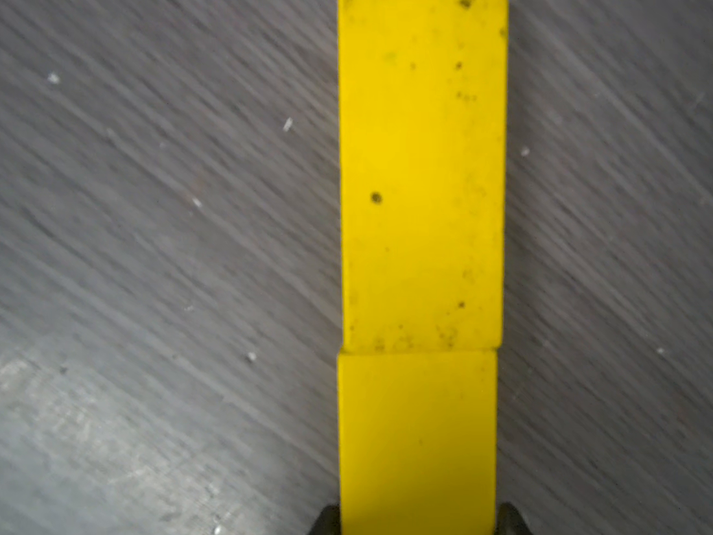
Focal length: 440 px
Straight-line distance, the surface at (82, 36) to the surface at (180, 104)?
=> 21 mm.
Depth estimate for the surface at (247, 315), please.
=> 96 mm.
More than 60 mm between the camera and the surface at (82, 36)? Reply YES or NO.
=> YES.
